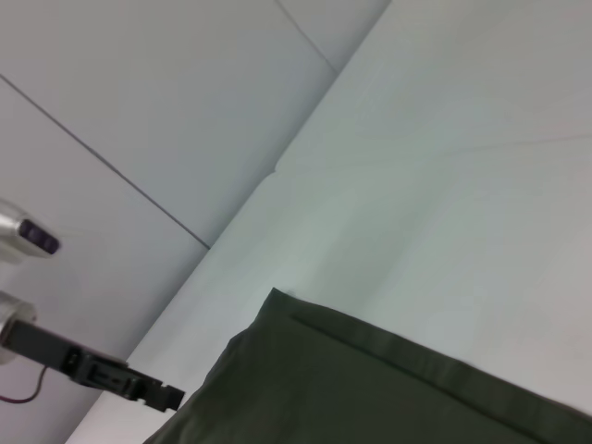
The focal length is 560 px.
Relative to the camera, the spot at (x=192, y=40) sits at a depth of 86.9 cm.
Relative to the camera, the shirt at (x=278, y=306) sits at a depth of 59.6 cm.
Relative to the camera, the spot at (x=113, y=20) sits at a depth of 81.1 cm.
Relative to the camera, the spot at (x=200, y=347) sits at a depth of 67.7 cm.
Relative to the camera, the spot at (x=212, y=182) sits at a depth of 89.6 cm.
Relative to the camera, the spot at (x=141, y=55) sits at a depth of 83.3 cm.
